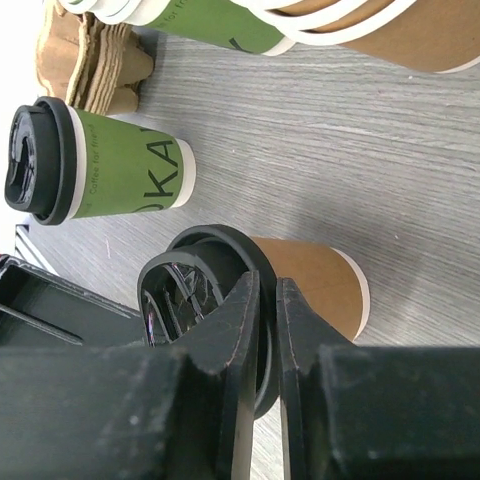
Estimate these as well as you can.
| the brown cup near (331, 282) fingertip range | 5.6 cm. |
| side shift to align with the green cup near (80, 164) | Left 12.4 cm. |
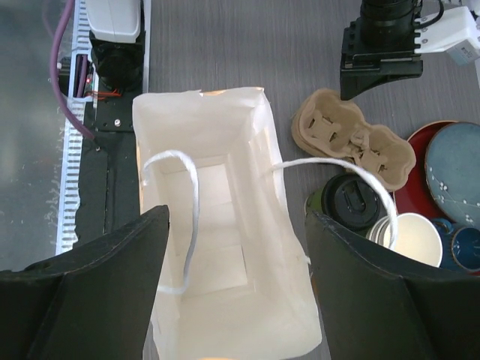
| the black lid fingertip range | 30.6 cm. |
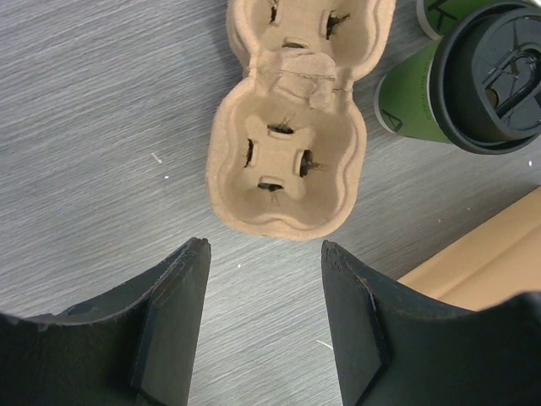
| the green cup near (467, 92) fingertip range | 14.4 cm. |
